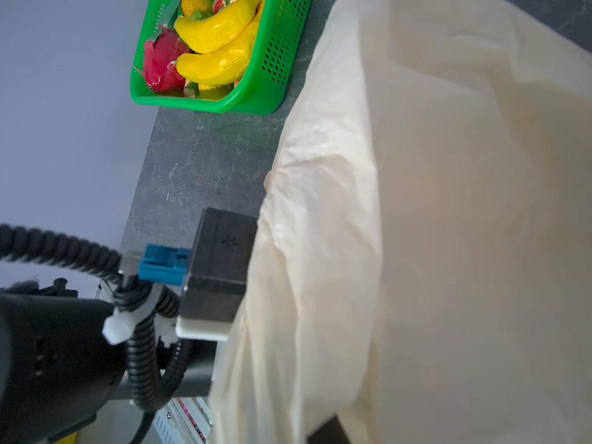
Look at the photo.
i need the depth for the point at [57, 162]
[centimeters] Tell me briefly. The z-distance from the camera to the point at [57, 162] is 54.8 centimeters.
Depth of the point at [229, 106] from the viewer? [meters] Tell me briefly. Looking through the camera, the point at [229, 106] is about 0.305 meters away.
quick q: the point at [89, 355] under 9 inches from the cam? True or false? true
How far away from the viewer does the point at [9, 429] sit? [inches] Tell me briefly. From where the picture was taken, the point at [9, 429] is about 3.5 inches away.
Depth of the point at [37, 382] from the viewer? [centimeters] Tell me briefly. The distance between the lens and the point at [37, 382] is 9.6 centimeters.
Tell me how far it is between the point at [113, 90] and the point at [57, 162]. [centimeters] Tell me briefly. The distance from the point at [113, 90] to the point at [57, 162] is 19.6 centimeters.
